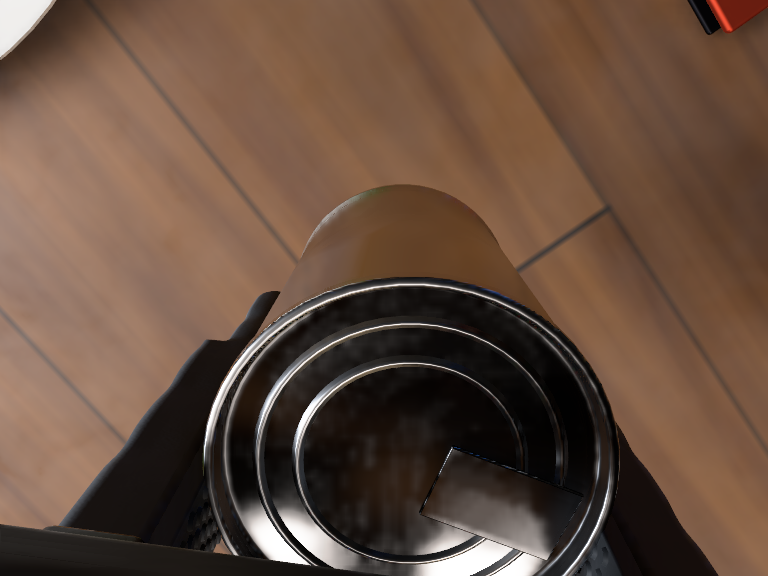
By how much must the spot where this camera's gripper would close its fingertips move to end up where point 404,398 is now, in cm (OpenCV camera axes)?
(0.0, 0.0, -10.1)

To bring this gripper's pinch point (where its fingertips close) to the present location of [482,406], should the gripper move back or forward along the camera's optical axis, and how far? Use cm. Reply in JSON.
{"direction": "back", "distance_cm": 10.1}

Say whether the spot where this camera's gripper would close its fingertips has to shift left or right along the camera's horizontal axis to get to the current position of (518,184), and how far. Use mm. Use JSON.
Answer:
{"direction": "right", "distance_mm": 53}

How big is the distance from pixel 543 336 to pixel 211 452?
0.184 feet

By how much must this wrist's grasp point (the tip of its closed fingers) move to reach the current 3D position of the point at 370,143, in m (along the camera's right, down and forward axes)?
(-0.009, -0.077, 0.061)

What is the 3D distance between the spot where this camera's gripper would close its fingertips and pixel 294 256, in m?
0.09

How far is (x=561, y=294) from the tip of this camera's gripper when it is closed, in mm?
109

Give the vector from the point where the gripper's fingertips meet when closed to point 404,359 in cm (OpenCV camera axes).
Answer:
(0.0, -0.7, -10.4)

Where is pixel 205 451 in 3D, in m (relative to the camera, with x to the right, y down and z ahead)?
(-0.029, 0.026, 0.105)

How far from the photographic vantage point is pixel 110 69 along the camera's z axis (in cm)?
26.2

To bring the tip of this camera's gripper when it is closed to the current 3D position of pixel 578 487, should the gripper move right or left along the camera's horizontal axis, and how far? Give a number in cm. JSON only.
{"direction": "right", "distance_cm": 2.9}

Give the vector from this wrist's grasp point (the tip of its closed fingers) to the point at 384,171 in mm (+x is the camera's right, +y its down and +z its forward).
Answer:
(-3, -66, 64)

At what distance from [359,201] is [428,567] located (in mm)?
106

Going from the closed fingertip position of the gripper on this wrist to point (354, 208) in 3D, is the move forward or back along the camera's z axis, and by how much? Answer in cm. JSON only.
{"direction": "back", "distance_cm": 2.8}

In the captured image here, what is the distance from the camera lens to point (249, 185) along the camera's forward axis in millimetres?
274

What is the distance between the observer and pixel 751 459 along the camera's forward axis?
0.31 meters

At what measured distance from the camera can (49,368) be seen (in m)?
0.30

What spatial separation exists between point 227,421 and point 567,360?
0.06m

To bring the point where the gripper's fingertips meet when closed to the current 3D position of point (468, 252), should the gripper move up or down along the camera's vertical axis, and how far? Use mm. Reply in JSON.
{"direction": "up", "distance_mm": 25}

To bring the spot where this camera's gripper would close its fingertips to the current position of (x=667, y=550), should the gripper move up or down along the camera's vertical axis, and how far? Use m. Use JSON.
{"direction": "down", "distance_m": 0.024}
